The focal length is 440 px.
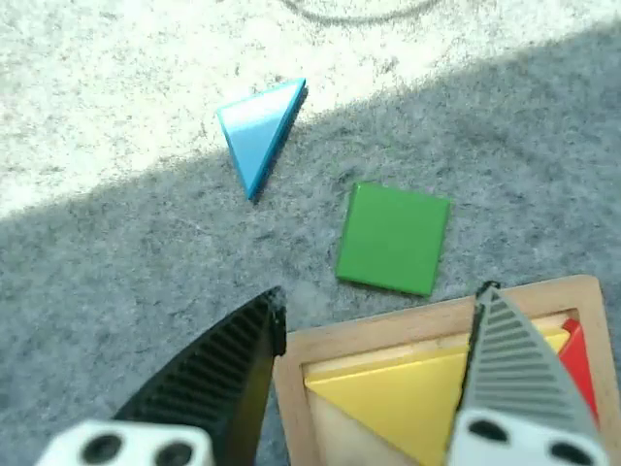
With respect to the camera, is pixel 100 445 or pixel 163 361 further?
pixel 163 361

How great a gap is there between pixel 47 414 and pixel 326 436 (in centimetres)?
10.5

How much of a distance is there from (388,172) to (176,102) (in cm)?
8.3

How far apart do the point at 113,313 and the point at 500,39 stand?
0.18 metres

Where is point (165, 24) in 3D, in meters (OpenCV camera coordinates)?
(-0.054, -0.077, 0.163)

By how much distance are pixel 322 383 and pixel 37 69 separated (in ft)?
0.51

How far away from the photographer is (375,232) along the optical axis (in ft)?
0.51

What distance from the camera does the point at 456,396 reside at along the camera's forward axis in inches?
6.08

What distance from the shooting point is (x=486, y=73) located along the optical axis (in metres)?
0.16

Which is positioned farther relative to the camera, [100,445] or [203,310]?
[203,310]

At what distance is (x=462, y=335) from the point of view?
6.19 inches

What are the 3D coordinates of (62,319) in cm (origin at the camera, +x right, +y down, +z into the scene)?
(-9.3, 3.2, 16.4)

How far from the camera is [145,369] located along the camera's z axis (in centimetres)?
16.5

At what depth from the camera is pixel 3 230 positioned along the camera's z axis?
0.16m

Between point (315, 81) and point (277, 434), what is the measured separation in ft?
0.43

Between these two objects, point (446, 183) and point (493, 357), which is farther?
point (446, 183)

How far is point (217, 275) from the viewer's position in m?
0.16

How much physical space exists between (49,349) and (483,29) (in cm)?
20.1

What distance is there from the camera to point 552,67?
6.41 inches

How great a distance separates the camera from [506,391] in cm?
7.8

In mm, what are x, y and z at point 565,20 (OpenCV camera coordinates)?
(95, -79, 163)
